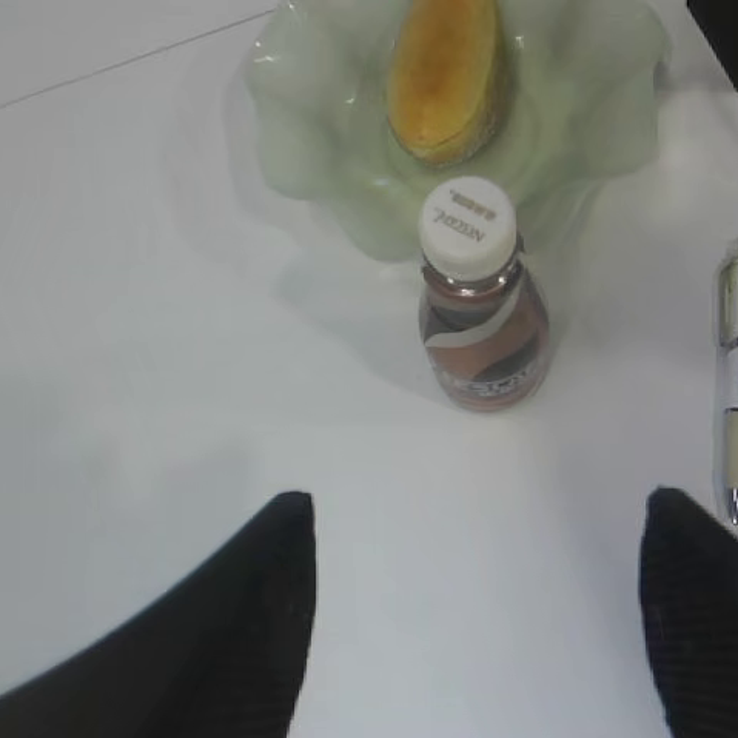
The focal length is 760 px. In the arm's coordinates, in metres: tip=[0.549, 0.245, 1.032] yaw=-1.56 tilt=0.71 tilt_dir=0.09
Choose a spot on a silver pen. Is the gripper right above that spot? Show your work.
Silver pen: pixel (737, 270)
Going straight down, the gripper lands at: (505, 593)
Error right in the picture ≈ 0.123 m
Error up in the picture ≈ 0.162 m
Picture right, in the arm's axes = (cos(yaw), sin(yaw)) = (cos(-1.56), sin(-1.56)) = (0.011, -1.000)
Picture up, in the arm's axes = (-sin(yaw), cos(yaw)) = (1.000, 0.011)
Move = error right × picture right + error up × picture up = 0.123 × (0.011, -1.000) + 0.162 × (1.000, 0.011) = (0.163, -0.121) m
New position = tip + move = (0.549, 0.245) + (0.163, -0.121) = (0.712, 0.124) m
Distance to move = √(0.163² + (-0.121)²) = 0.203 m
Lined up (within 0.02 m)? 0.203 ≥ 0.02, so no
